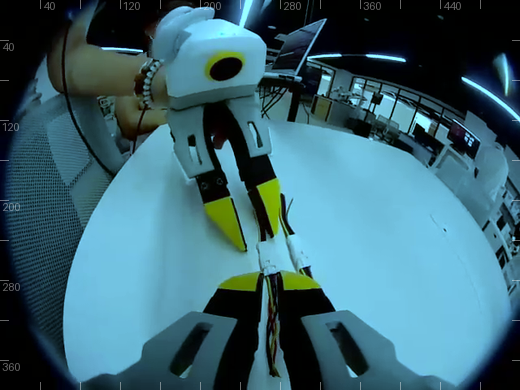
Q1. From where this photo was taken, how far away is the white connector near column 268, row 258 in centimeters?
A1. 13.9 centimetres or so.

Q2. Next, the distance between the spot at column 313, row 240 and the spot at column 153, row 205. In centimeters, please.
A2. Around 17.5 centimetres, point to point.

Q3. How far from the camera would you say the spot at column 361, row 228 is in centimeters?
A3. The spot at column 361, row 228 sits about 18.7 centimetres away.

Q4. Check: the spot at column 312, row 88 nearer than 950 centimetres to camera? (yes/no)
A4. yes

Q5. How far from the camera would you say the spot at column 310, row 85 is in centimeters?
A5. 474.6 centimetres.

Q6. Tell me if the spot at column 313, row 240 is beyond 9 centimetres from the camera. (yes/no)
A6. yes

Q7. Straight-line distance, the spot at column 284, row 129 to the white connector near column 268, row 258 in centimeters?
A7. Best guess: 38.9 centimetres.

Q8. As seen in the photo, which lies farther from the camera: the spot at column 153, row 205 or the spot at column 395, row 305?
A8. The spot at column 153, row 205 is farther.

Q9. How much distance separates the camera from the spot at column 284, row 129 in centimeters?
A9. The depth is 44.3 centimetres.

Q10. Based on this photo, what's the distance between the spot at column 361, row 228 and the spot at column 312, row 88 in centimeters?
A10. About 606.4 centimetres.

